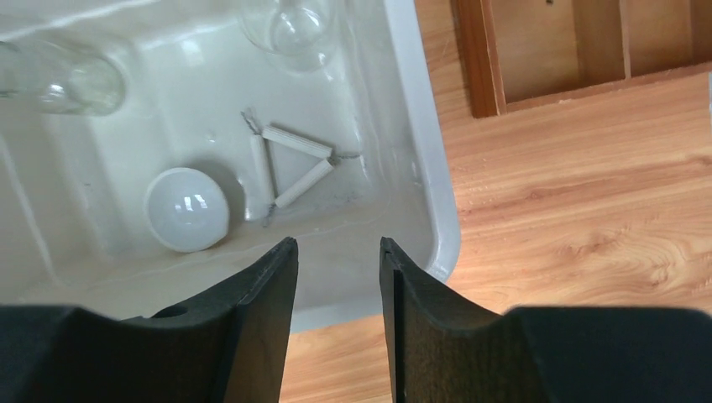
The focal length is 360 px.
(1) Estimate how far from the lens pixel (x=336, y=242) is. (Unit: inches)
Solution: About 10.9 in.
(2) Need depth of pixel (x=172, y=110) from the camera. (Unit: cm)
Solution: About 28.5 cm.
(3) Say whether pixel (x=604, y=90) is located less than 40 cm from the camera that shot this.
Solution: Yes.
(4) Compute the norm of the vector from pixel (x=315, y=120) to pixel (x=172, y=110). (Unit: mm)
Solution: About 114 mm.
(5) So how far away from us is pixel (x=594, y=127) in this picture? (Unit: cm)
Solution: About 28.8 cm.
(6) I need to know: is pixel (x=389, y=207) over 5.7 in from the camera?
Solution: Yes.
